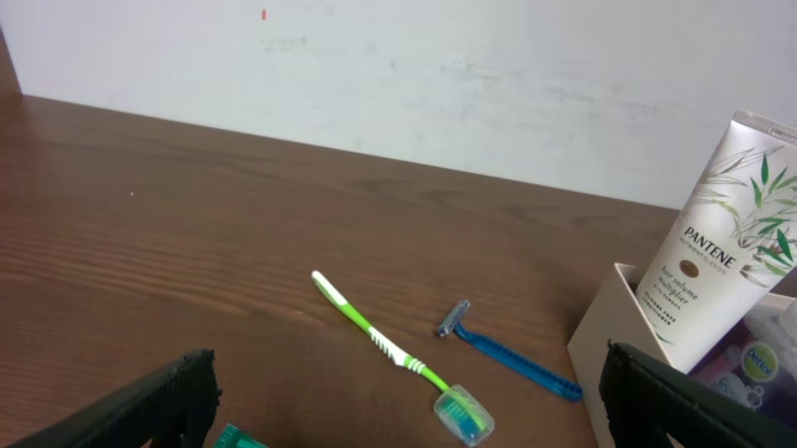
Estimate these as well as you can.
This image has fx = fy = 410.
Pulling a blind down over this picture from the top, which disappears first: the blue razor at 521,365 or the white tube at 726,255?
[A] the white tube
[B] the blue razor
[A] the white tube

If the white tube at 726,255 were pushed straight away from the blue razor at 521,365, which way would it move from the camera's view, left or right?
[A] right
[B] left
[A] right

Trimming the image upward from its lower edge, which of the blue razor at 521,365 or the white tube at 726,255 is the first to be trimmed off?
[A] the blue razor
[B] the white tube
[A] the blue razor

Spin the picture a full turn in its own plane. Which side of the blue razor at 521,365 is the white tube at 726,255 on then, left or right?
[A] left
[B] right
[B] right

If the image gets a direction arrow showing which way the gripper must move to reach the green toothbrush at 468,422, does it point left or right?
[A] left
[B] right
[B] right

